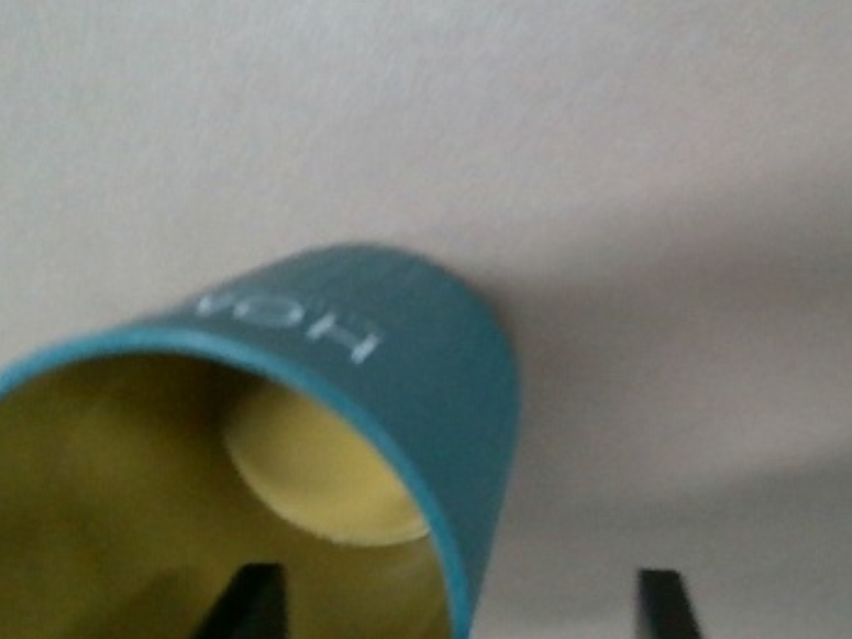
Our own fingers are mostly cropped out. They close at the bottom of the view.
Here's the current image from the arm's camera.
(1) The cup seen at (15, 569): left or right of the hand?
Solution: left
(2) Estimate depth: the cup seen at (15, 569). Give it in centimetres.
Solution: about 15.8 cm
